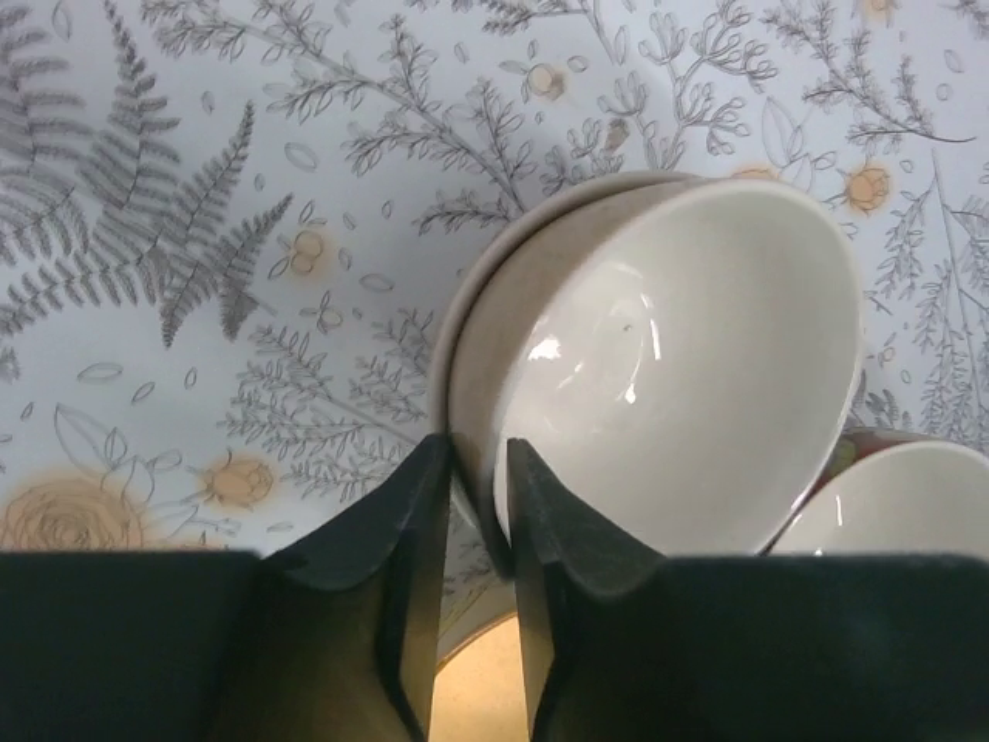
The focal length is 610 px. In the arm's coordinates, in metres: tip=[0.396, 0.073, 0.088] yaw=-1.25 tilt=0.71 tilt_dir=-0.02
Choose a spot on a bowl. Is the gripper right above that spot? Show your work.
Bowl: pixel (668, 339)
Where the gripper would land: (424, 386)
Gap right in the image ≈ 0.074 m
Gap up in the image ≈ 0.020 m
Image right, in the arm's axes = (cos(yaw), sin(yaw)) = (cos(-1.25), sin(-1.25)) = (0.315, -0.949)
Image up, in the arm's axes = (-sin(yaw), cos(yaw)) = (0.949, 0.315)
Move = gap right * image right + gap up * image up = 0.074 * (0.315, -0.949) + 0.020 * (0.949, 0.315) = (0.042, -0.064) m
Target = tip + move = (0.396, 0.073) + (0.042, -0.064) = (0.438, 0.009) m
Distance to move = sqrt(0.042^2 + (-0.064)^2) = 0.077 m
Lined up (within 0.02 m)? 0.077 >= 0.02, so no
